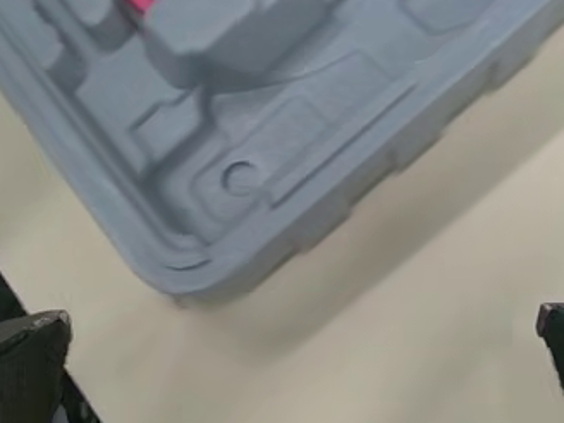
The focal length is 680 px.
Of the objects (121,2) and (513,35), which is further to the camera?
(121,2)

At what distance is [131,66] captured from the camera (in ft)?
0.519

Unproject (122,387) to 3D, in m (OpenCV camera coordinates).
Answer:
(-0.035, 0.038, 0.143)

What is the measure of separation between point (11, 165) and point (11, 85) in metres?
0.024

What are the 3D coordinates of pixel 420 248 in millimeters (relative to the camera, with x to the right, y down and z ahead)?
(28, 8, 136)

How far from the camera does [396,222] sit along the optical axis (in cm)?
14.0

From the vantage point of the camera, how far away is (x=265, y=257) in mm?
130

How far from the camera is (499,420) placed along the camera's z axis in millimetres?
122

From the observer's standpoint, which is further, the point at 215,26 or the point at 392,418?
the point at 215,26

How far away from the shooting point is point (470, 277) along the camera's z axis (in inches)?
5.20

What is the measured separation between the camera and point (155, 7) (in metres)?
0.154

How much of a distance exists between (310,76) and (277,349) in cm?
5.9

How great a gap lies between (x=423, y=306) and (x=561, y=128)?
0.147ft

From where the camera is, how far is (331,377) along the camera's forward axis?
13.2 centimetres

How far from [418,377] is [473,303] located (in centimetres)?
1.8

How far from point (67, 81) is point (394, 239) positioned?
8.5 cm

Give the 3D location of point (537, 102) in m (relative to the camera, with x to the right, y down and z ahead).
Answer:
(0.051, -0.022, 0.141)

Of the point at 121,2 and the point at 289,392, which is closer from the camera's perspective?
the point at 289,392

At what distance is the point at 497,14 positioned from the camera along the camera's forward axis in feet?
0.426

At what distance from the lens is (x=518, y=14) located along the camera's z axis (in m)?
0.129

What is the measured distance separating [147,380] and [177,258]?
31mm
